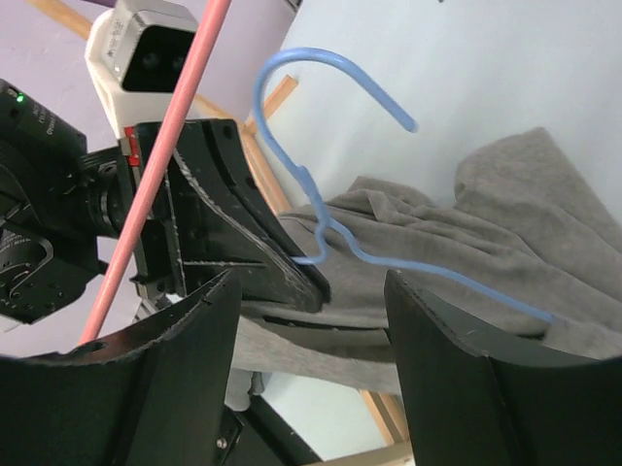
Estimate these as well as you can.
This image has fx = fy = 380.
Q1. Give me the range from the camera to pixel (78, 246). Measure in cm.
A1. 27 centimetres

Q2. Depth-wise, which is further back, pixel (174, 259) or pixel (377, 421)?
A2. Pixel (377, 421)

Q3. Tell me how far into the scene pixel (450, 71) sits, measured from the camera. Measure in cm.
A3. 50 centimetres

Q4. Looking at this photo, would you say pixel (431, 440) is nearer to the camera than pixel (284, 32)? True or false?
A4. True

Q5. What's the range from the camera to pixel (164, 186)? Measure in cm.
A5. 20 centimetres

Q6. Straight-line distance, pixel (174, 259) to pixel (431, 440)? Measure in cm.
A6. 17 centimetres

